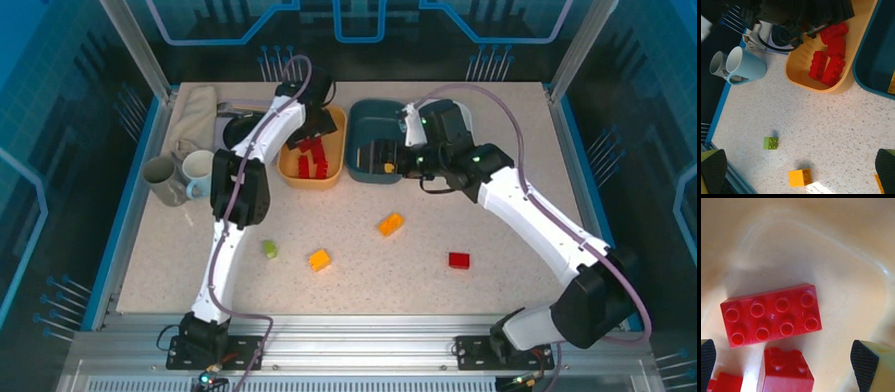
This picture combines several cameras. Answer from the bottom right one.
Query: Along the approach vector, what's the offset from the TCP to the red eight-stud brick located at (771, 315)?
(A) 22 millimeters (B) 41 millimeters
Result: (A)
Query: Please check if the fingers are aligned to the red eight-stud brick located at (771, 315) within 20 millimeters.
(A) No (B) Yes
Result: (B)
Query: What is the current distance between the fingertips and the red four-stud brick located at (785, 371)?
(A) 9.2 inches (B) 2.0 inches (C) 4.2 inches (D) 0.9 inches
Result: (D)
